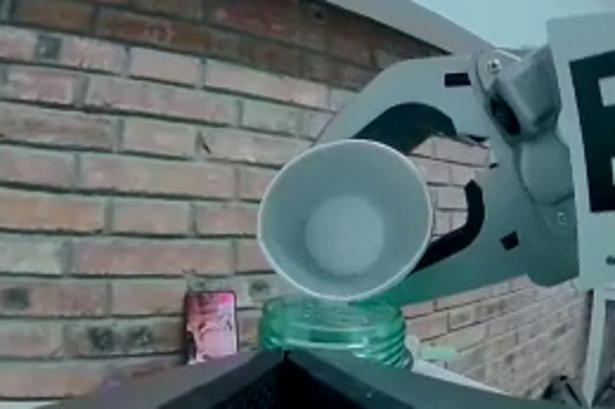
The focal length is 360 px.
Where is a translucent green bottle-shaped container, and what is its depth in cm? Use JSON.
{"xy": [367, 332], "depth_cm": 13.2}
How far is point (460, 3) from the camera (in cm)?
68.9
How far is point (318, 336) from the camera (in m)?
0.132
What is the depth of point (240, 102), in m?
0.589
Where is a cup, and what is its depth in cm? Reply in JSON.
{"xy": [346, 218], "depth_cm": 17.3}
